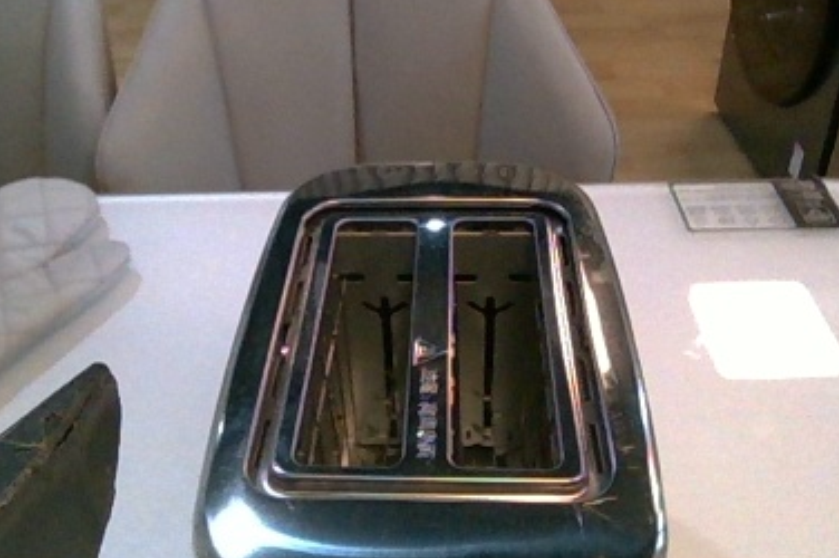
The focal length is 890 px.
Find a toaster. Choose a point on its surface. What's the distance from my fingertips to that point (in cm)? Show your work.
Where the fingertips would meet: pixel (480, 401), depth ≈ 10.0 cm
Toaster: pixel (434, 536), depth ≈ 27.2 cm
Ahead = object depth - fingertip depth = 27.2 - 10.0 = 17.2 cm
Right of the fingertips ≈ -0.1 cm
Down from the fingertips ≈ 8.0 cm
Total distance = sqrt(ahead^2 + right^2 + down^2) = sqrt(17.2^2 + (-0.1)^2 + 8.0^2) = 19.0 cm
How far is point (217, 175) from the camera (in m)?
0.892
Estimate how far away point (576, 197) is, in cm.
42.4
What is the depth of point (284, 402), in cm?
32.4
